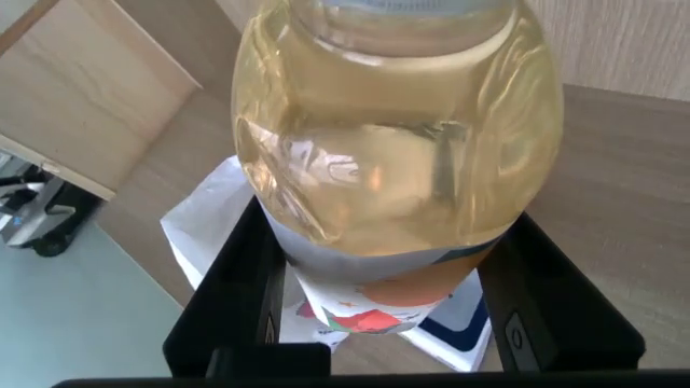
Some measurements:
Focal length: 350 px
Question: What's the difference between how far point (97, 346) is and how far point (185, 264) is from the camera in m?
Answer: Around 1.079 metres.

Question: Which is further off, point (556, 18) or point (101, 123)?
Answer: Point (101, 123).

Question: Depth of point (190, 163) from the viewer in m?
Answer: Around 0.643 metres.

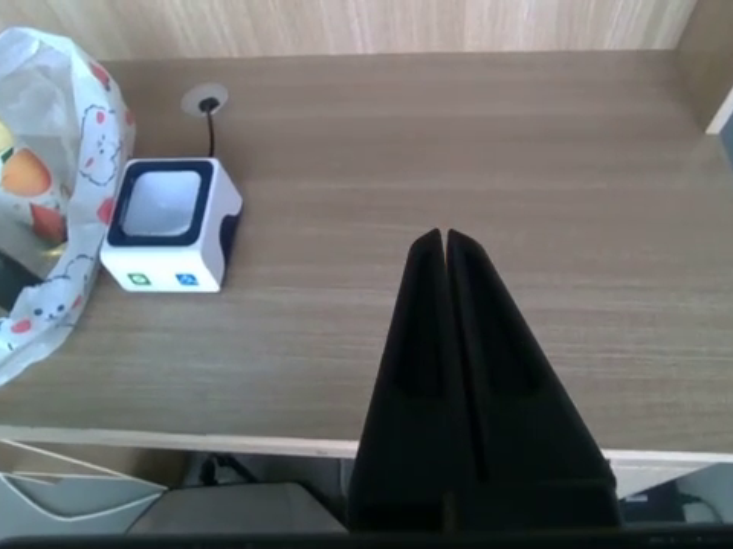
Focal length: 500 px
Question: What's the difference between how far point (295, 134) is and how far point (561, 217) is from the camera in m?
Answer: Around 0.100 metres.

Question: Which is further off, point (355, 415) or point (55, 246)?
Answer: Point (55, 246).

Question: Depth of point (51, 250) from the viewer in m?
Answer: Around 0.516 metres.

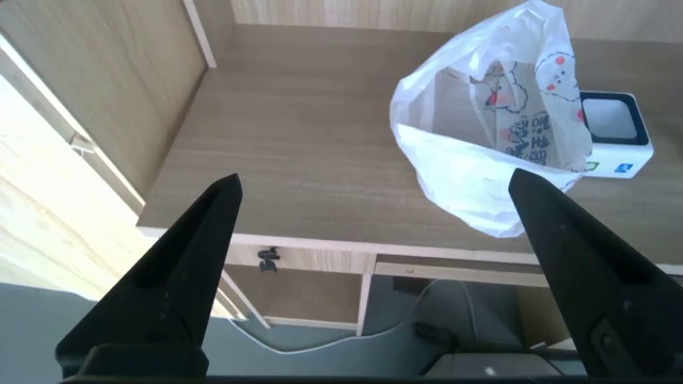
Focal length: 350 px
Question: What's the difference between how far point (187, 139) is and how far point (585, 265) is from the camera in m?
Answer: Around 0.452 metres.

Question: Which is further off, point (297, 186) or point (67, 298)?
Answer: Point (67, 298).

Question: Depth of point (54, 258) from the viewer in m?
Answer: Around 0.754 metres.

